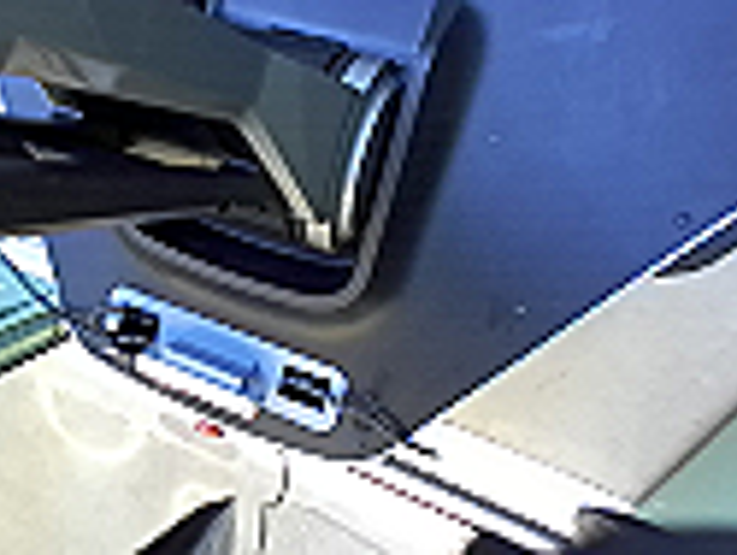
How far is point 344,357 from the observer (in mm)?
419

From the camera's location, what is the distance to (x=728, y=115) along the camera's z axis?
325mm

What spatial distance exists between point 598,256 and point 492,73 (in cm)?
13.8

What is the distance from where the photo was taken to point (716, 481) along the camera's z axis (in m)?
0.622

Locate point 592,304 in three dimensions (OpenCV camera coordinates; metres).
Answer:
(0.148, 0.018, 0.363)

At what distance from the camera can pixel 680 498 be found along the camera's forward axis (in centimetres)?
65.6

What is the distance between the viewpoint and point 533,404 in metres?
0.706

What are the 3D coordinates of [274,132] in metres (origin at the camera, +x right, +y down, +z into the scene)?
(-0.043, -0.066, 0.240)

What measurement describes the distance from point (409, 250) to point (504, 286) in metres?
0.069

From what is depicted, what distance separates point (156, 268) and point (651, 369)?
22.30 inches

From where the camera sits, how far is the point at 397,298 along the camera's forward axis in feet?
1.282

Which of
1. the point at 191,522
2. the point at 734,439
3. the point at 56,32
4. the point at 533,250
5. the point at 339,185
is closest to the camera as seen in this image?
the point at 191,522

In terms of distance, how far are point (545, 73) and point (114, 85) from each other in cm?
27.8

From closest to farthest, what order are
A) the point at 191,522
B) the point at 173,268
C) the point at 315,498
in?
the point at 191,522, the point at 173,268, the point at 315,498

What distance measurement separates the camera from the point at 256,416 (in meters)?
0.470

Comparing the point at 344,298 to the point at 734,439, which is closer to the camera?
the point at 344,298

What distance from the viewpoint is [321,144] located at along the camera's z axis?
279 mm

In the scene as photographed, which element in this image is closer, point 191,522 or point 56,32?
point 191,522

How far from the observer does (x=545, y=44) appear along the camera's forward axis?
0.340 meters

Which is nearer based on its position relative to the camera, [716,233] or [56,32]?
[56,32]

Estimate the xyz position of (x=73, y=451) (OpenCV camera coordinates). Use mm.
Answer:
(-629, 372, 1095)

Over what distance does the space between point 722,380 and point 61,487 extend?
4.014ft

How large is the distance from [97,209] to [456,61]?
0.857ft
